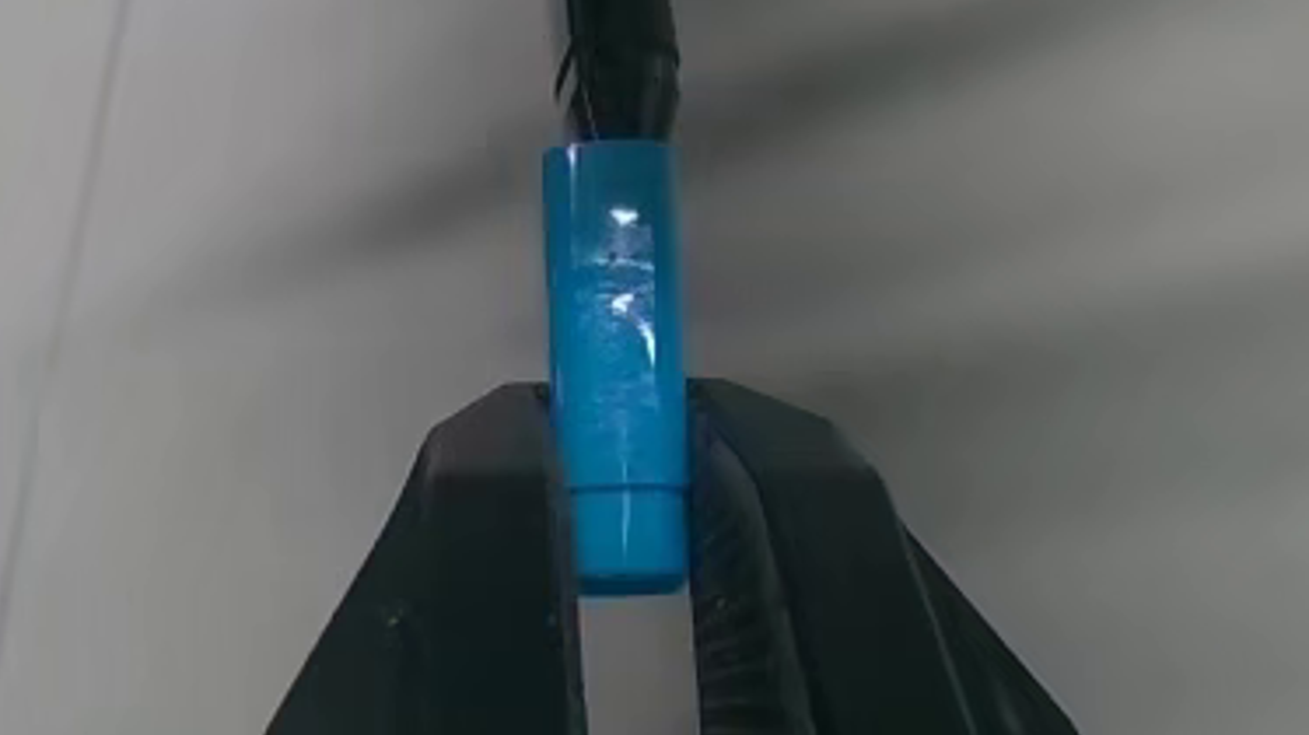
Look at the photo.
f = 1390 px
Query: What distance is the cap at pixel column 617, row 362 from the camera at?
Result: About 9.9 cm from the camera.
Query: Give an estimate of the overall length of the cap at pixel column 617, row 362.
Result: 3.3 cm.
